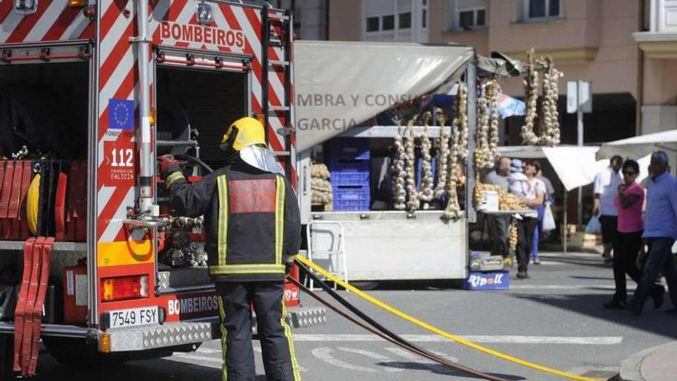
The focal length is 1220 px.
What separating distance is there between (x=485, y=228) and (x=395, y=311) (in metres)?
12.5

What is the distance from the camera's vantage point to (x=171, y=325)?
779 cm

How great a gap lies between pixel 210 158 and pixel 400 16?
21321 millimetres

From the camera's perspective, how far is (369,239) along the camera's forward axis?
583 inches

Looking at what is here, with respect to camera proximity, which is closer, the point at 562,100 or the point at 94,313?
the point at 94,313

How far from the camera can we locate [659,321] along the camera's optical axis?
41.2 ft

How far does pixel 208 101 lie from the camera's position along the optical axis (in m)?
9.32

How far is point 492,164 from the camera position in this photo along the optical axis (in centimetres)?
1525

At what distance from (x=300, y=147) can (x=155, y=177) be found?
6701mm

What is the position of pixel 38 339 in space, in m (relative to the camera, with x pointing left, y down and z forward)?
(1.88, 0.94, 7.67)

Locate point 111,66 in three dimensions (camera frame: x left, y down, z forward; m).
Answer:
(1.40, -0.76, 7.52)

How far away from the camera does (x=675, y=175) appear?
901 inches

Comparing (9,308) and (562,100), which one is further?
(562,100)

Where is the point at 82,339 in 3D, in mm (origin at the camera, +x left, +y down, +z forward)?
(1602, 935, 7645)

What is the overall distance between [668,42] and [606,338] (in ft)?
46.6

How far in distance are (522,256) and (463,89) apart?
3.09m

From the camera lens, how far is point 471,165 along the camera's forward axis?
14.9 meters

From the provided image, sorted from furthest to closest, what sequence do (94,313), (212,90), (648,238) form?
(648,238) → (212,90) → (94,313)

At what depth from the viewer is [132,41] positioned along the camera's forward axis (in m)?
7.62

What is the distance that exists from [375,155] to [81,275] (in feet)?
27.4

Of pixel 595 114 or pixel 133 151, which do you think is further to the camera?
pixel 595 114

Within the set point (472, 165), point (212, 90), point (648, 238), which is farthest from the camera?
point (472, 165)

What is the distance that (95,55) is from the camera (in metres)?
7.45
